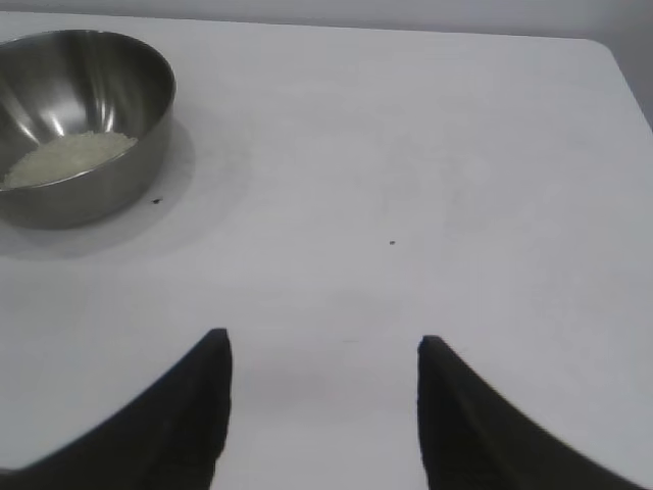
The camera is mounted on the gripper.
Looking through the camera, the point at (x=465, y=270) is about 15 inches away.
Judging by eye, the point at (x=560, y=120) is 19 inches from the camera.
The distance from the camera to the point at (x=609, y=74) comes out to 21 inches.
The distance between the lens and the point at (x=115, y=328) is 14 inches.
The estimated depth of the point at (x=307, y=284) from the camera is 15 inches.
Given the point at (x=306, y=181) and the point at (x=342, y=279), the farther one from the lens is the point at (x=306, y=181).
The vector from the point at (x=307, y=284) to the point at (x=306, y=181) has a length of 4 inches.
